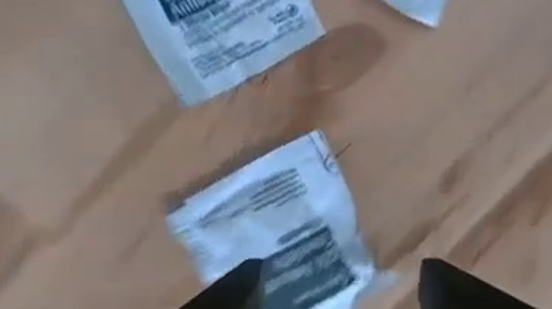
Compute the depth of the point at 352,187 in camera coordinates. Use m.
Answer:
About 0.152 meters
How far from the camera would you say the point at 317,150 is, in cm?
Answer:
About 15.0 centimeters
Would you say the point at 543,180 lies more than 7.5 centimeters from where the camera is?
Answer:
Yes
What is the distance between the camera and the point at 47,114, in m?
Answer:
About 0.156 meters
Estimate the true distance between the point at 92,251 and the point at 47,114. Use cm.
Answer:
About 4.6 centimeters
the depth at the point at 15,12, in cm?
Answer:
About 15.6 centimeters
